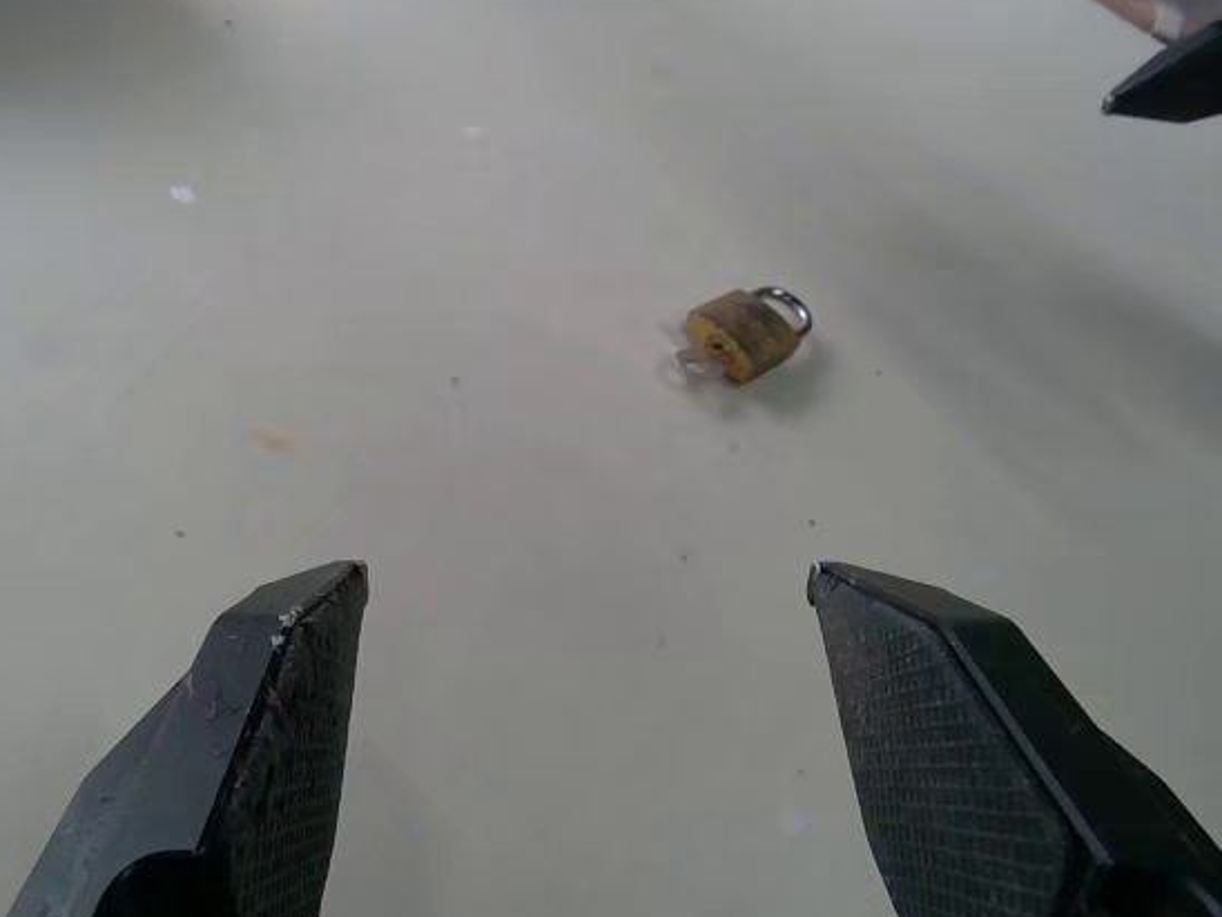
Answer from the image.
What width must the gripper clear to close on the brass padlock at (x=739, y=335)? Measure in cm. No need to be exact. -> 2 cm
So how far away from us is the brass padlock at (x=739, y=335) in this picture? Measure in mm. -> 225 mm
